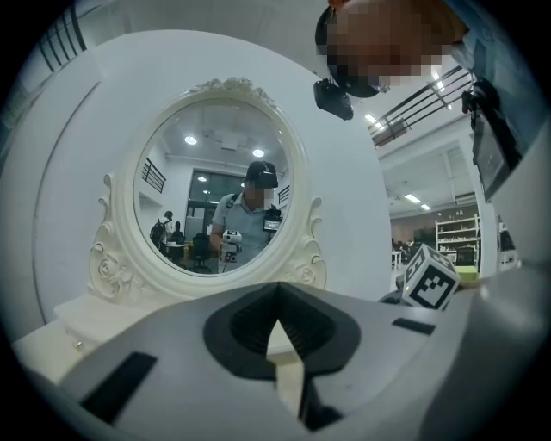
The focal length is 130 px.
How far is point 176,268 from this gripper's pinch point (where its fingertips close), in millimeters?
283

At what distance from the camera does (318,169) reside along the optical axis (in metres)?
0.42

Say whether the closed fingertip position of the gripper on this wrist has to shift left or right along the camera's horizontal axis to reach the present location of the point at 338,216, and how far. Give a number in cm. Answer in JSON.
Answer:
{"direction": "right", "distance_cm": 20.4}

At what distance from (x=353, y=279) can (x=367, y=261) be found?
0.398 feet

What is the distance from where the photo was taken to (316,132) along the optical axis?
0.46 meters

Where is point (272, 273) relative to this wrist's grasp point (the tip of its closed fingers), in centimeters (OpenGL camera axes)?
(-1.9, -7.4, -17.9)

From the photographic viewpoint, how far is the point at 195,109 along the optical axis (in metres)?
0.31

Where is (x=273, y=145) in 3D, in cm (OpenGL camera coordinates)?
(-1.3, 24.8, -40.2)

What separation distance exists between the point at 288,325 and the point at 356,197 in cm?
55.3

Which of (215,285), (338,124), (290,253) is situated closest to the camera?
(215,285)

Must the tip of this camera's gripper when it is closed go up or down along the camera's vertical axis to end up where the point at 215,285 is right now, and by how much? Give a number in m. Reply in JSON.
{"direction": "down", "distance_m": 0.087}

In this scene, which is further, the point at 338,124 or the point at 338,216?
the point at 338,124

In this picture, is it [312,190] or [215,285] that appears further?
[312,190]

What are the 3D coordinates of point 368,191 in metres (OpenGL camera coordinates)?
(0.452, 0.136, -0.559)

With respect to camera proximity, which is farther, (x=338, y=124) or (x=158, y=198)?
(x=338, y=124)

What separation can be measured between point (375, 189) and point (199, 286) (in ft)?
2.78

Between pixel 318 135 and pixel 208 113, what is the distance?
1.363 feet

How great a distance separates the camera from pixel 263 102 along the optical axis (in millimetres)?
362

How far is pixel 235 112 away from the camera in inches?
14.47

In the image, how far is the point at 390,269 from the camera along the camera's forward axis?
22.38 inches

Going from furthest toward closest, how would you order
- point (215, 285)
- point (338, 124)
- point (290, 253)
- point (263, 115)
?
point (338, 124)
point (263, 115)
point (290, 253)
point (215, 285)

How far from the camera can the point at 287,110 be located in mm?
413

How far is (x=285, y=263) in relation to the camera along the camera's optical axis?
0.31m

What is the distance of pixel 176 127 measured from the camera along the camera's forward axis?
0.940 feet

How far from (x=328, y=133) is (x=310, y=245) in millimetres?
497

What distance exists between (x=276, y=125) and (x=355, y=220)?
456 millimetres

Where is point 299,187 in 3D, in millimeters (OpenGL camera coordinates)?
(64, 94, -374)
